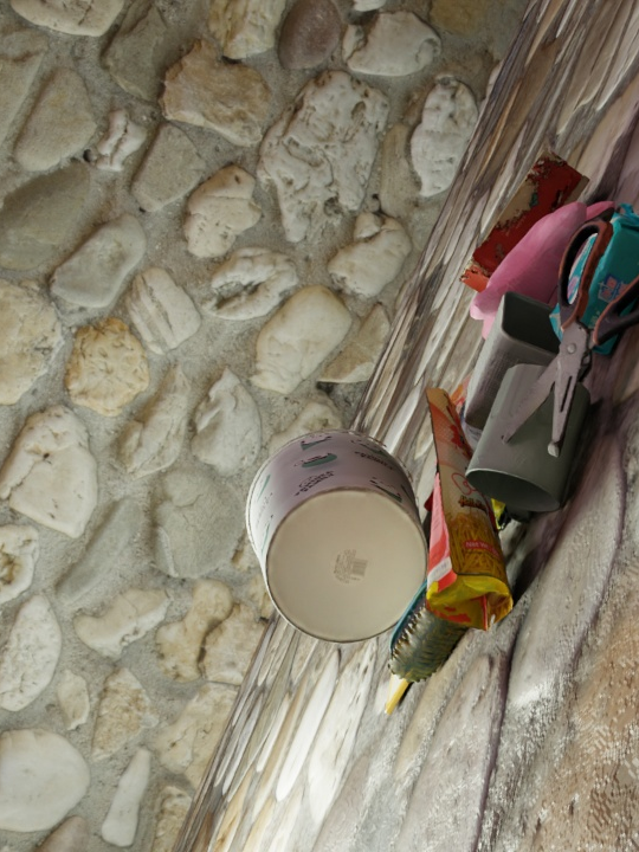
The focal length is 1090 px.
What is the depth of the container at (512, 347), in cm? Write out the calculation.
Edges: (533, 299), (477, 430)
Real size ≈ 13.7 cm
Size in pixels = sqrt((533 - 477)^2 + (430 - 299)^2) = 142 px
Depth = focal length * real size / size in pixels = 1090 * 13.7 / 142 = 105.2 cm
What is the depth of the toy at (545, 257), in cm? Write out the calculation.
Edges: (593, 203), (484, 337)
Real size ≈ 18.0 cm
Size in pixels = sqrt((593 - 484)^2 + (337 - 203)^2) = 173 px
Depth = focal length * real size / size in pixels = 1090 * 18.0 / 173 = 113.4 cm
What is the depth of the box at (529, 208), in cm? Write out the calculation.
Edges: (568, 163), (472, 289)
Real size ≈ 17.8 cm
Size in pixels = sqrt((568 - 472)^2 + (289 - 163)^2) = 158 px
Depth = focal length * real size / size in pixels = 1090 * 17.8 / 158 = 122.8 cm
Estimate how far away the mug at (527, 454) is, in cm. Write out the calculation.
Edges: (540, 365), (490, 498)
Real size ≈ 12.4 cm
Size in pixels = sqrt((540 - 490)^2 + (498 - 365)^2) = 142 px
Depth = focal length * real size / size in pixels = 1090 * 12.4 / 142 = 95.2 cm
